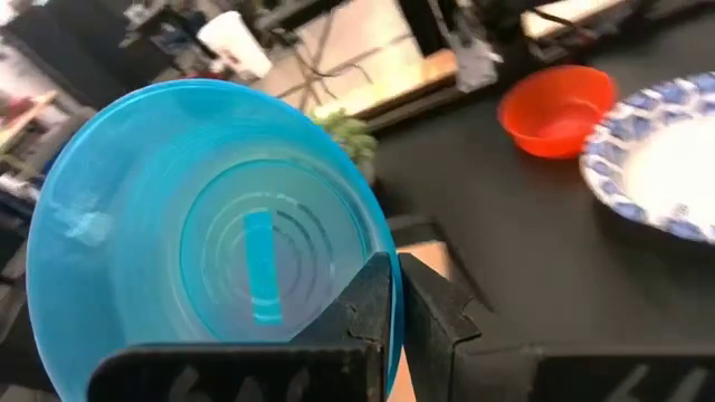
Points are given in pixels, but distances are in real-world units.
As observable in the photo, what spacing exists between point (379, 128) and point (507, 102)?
244mm

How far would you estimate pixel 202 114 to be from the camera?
12.3 centimetres

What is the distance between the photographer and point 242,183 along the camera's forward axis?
0.440 ft

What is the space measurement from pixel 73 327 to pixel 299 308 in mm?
80

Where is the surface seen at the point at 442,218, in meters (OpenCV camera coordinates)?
(0.106, 0.017, 0.465)

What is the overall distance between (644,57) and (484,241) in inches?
12.77

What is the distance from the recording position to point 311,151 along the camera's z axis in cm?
11.9

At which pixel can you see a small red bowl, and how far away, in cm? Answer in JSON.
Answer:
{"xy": [555, 106], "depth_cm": 47.1}

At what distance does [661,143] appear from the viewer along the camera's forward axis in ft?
1.209

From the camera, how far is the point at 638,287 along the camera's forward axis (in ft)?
1.020

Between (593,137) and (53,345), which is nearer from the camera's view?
(53,345)

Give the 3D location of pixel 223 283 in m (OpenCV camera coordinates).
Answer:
(-0.053, 0.030, 0.141)

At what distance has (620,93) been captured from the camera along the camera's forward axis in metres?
0.443

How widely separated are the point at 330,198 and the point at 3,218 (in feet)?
13.200

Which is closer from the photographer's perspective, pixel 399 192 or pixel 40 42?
pixel 399 192

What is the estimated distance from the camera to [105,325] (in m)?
0.133

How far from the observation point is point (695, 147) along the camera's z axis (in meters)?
0.350
